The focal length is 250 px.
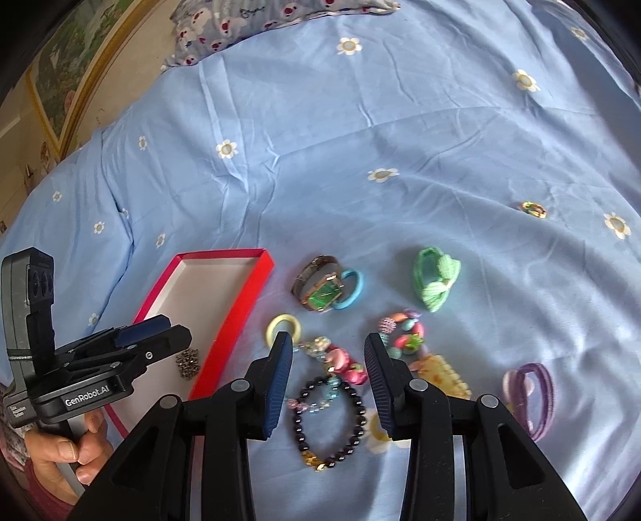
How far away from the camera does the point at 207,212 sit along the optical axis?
49.2 centimetres

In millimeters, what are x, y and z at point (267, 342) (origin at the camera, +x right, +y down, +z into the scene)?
(-54, 63, 221)

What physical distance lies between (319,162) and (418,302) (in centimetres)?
31.6

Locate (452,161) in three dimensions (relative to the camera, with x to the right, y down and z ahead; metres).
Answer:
(0.173, -0.154, 0.279)

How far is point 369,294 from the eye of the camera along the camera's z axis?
215mm

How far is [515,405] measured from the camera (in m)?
0.10

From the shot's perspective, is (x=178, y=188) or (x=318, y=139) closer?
(x=318, y=139)

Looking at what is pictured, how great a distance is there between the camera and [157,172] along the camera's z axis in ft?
1.68

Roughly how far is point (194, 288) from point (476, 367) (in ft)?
1.19

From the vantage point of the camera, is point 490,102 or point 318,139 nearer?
point 490,102

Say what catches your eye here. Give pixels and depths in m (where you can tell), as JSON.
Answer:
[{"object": "small gold ring", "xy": [534, 209]}, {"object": "dark chain", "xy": [188, 362]}, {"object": "yellow hair clip", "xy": [442, 372], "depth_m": 0.128}, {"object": "brown watch", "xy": [318, 287], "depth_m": 0.219}, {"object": "black bead bracelet", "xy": [330, 425]}, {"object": "green scrunchie", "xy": [436, 282], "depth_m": 0.170}]

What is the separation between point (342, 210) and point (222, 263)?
18.6cm

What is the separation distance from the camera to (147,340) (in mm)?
133

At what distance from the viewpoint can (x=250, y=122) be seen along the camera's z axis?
0.42 m

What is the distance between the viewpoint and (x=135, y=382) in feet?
0.82

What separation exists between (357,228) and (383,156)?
0.17 metres

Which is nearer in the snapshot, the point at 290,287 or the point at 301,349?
the point at 301,349

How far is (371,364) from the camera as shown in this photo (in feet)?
0.35
